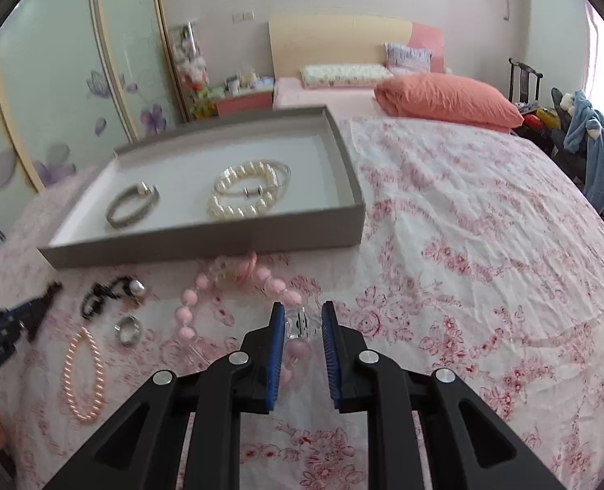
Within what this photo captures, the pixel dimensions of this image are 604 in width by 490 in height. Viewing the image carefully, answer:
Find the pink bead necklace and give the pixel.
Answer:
[190,308]

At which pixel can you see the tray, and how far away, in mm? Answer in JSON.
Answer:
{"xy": [206, 243], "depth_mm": 153}

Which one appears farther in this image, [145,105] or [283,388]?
[145,105]

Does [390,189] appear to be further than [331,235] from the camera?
Yes

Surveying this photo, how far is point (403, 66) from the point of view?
1.500 meters

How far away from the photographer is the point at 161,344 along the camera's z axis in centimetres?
12.5

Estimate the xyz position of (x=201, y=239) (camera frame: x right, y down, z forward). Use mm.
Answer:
(-64, -4, 150)

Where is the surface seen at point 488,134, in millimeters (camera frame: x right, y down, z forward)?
(304, -181, 296)

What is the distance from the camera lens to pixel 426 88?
2.713ft

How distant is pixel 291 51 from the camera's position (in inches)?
60.85

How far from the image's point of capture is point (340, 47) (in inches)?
59.84

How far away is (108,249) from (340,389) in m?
0.189

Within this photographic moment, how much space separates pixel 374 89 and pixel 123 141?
1.553m

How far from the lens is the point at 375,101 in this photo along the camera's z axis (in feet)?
4.003

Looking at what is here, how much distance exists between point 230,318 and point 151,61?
209.8 centimetres

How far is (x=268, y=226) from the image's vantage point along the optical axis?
14.4 centimetres

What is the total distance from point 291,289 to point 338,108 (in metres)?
1.275

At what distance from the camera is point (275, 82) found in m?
1.667

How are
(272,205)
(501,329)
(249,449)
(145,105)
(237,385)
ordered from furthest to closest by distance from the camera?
(145,105) > (272,205) > (501,329) > (249,449) > (237,385)
